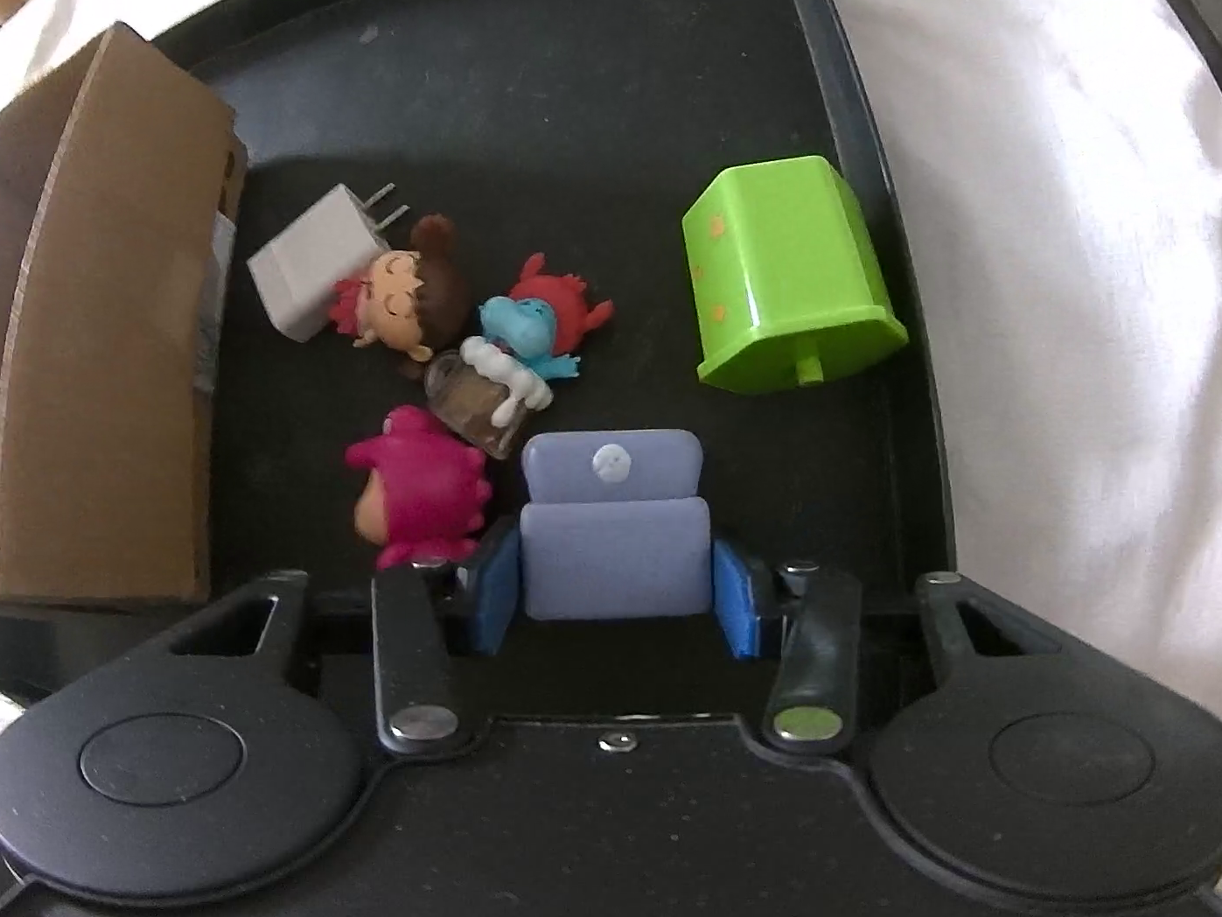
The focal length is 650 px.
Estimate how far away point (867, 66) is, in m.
0.211
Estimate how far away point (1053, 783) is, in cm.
4.0
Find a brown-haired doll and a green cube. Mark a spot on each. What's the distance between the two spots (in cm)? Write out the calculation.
Brown-haired doll: pixel (412, 301), depth ≈ 18.8 cm
Green cube: pixel (785, 276), depth ≈ 15.0 cm
Offset across the image ≈ 10.1 cm
Depth offset = 18.8 - 15.0 = 3.8 cm
Straight-line distance = √(offset across the image² + depth offset²) = √(10.1² + 3.8²) = 10.8 cm
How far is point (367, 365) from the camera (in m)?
0.210
